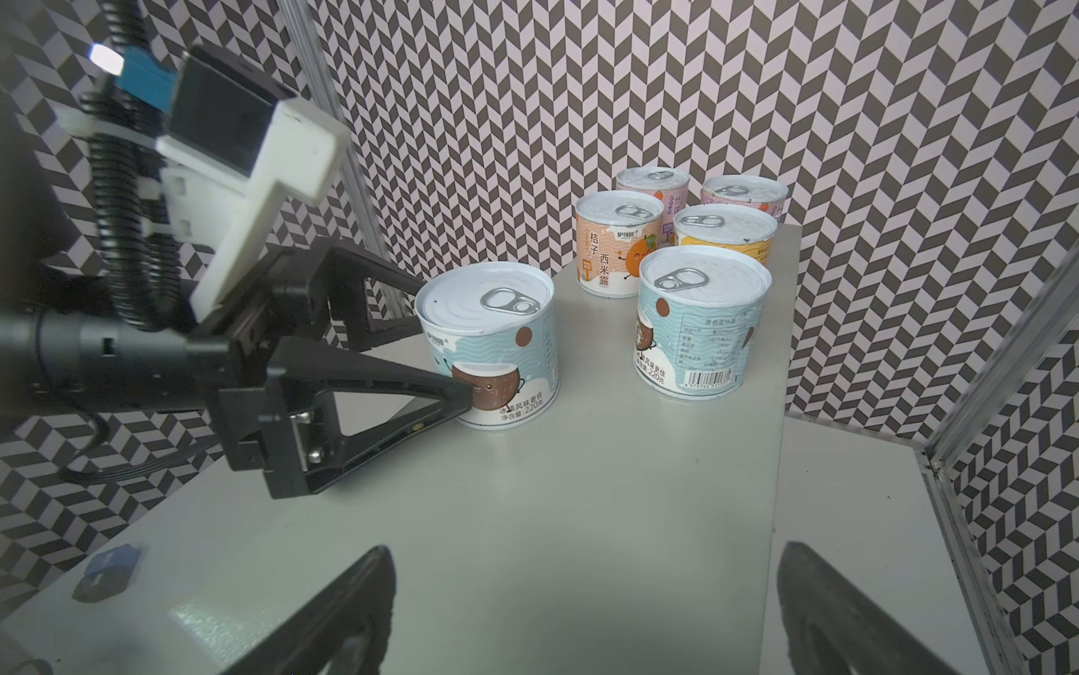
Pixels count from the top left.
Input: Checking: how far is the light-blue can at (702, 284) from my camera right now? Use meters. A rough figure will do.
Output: Looks like 0.21 m.
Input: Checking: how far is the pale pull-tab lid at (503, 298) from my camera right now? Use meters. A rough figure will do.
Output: Looks like 0.21 m.
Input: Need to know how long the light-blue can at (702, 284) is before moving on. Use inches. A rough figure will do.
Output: It's 4 in long.
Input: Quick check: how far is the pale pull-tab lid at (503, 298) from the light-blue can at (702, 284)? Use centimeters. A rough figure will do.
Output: I'd say 11 cm.
